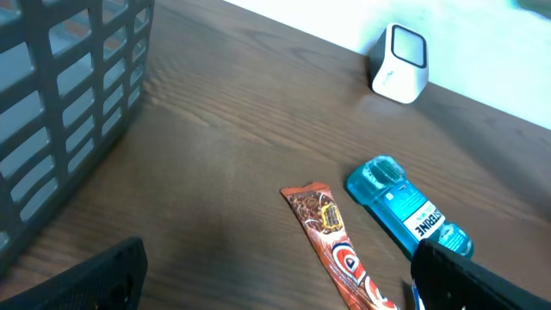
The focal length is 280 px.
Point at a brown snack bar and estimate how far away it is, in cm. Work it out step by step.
Position in the image: (311, 201)
Opposite edges: (320, 260), (350, 242)
Span in the image = sqrt((350 - 320)^2 + (260 - 242)^2) = 35 px
Real span: about 3.2 cm
Distance = focal length * real span / span in the image = 280 * 3.2 / 35 = 25.6 cm
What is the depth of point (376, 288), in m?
0.24
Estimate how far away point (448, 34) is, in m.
0.55
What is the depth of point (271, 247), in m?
0.24
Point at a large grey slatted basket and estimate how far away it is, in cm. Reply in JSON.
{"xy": [73, 41], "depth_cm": 13.2}
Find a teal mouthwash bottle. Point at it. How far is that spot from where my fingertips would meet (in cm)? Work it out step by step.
Where the fingertips would meet: pixel (274, 254), depth: about 9.5 cm
Teal mouthwash bottle: pixel (399, 206), depth: about 28.4 cm
Forward = object depth - fingertip depth = 28.4 - 9.5 = 18.9 cm
Right of the fingertips: about 12.5 cm
Down from the fingertips: about 1.8 cm
Straight-line distance = sqrt(forward^2 + right^2 + down^2) = sqrt(18.9^2 + 12.5^2 + 1.8^2) = 22.7 cm
